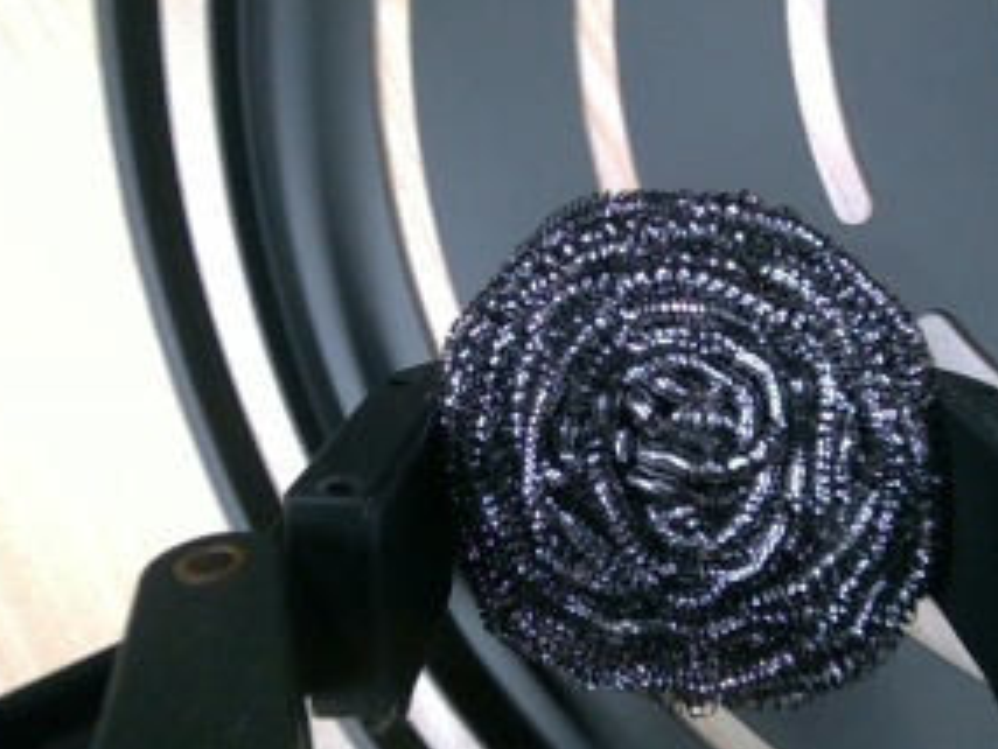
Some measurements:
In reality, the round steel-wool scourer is 5.3 cm wide.
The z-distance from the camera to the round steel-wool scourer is 8.1 cm.
